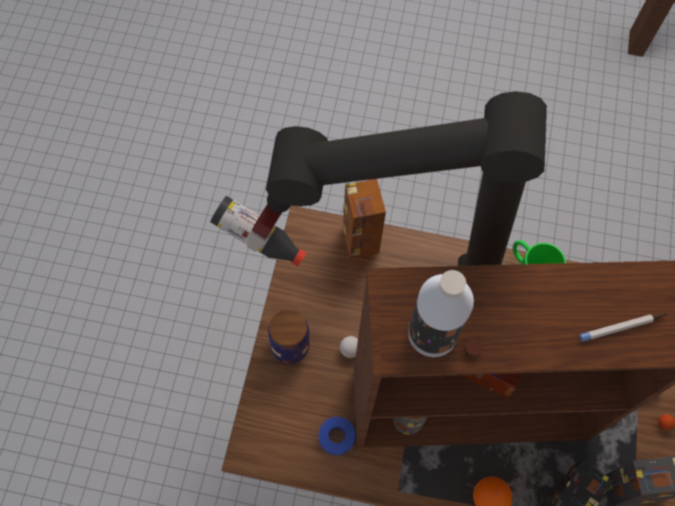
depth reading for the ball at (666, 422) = 5.2 feet
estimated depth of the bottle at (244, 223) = 4.8 feet
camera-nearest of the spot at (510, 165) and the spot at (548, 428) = the spot at (510, 165)
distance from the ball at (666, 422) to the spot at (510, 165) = 2.6 feet
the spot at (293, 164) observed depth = 3.9 feet
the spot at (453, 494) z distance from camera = 5.1 feet
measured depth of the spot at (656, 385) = 4.1 feet
